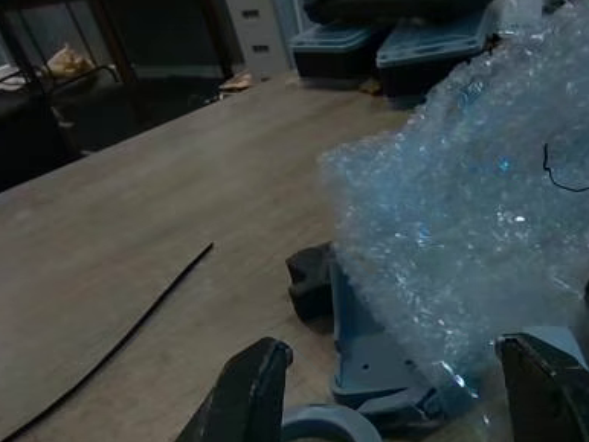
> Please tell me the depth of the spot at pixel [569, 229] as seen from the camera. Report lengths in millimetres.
256 mm from the camera.
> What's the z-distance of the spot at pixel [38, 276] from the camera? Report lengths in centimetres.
It's about 45.6 cm away.
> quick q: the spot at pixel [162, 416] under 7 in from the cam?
No.
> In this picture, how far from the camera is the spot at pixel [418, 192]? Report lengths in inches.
Close to 10.5 in.
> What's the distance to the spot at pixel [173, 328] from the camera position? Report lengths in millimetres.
It's about 353 mm away.
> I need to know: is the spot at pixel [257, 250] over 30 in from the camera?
No.
